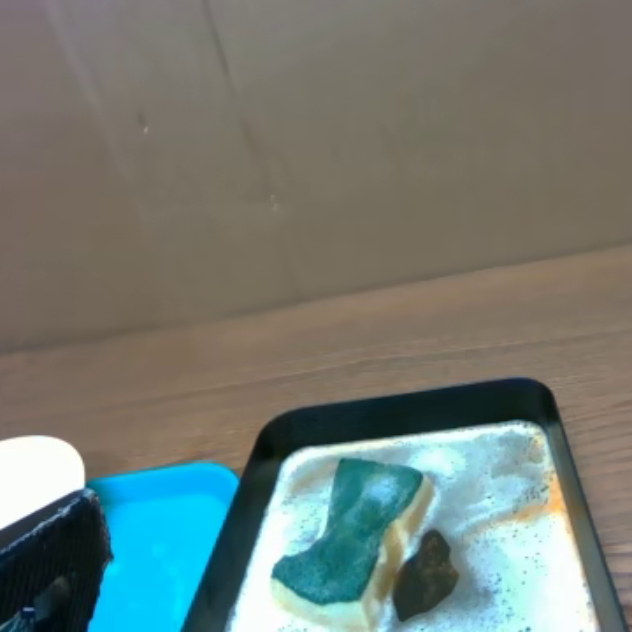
How far above or below the gripper's pointing line does the green-topped sponge sit in the in-hand camera?
153 mm down.
How far must I translate sideways so my jaws align with the black tray at pixel [488, 402]?
71 mm to the right.
What is the current distance between the fingertips and the teal tray at pixel [164, 502]?
340 mm.
Is the green-topped sponge to the gripper's left or to its right?
Left.
